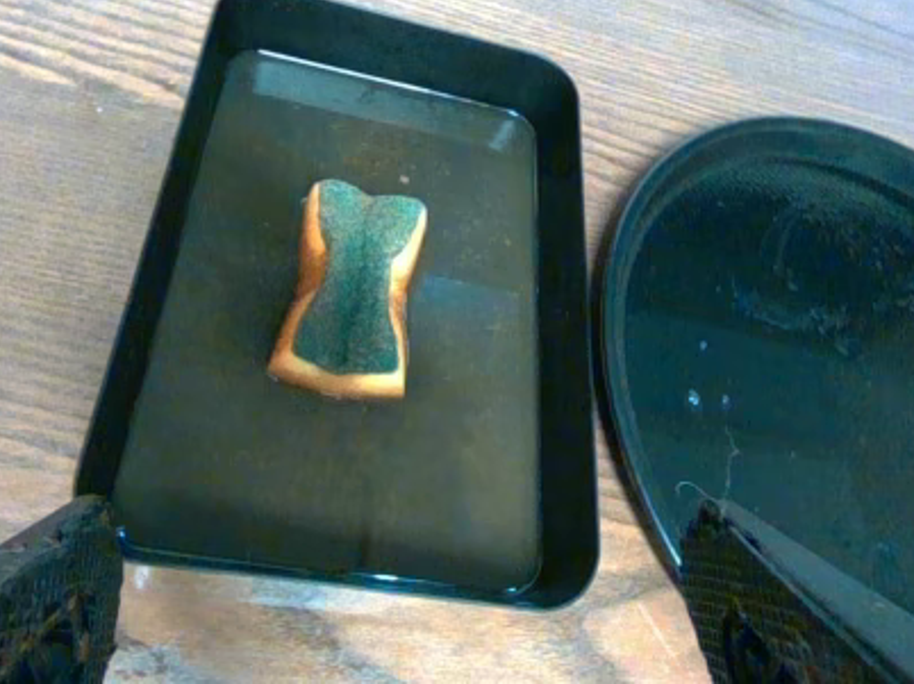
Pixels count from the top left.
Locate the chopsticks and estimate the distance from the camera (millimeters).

I can't see the chopsticks here.

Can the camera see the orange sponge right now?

Yep.

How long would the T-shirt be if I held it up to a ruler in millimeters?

This photo doesn't show any T-shirt.

